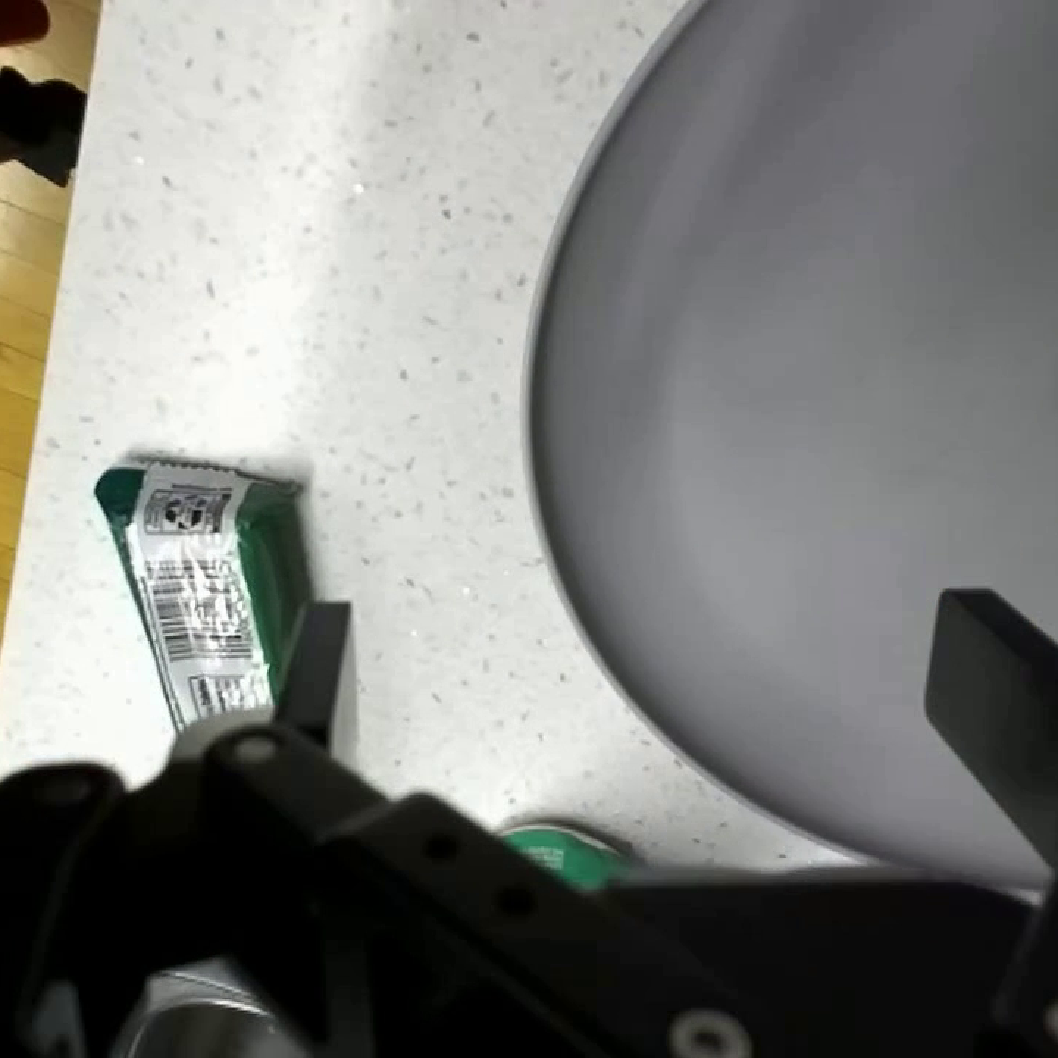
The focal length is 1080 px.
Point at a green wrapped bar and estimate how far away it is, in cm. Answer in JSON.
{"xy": [196, 588], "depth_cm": 29.4}
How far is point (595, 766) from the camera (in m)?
0.321
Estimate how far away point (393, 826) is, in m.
0.096
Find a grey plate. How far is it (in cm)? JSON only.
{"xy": [813, 368], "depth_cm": 25.1}
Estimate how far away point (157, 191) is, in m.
0.268
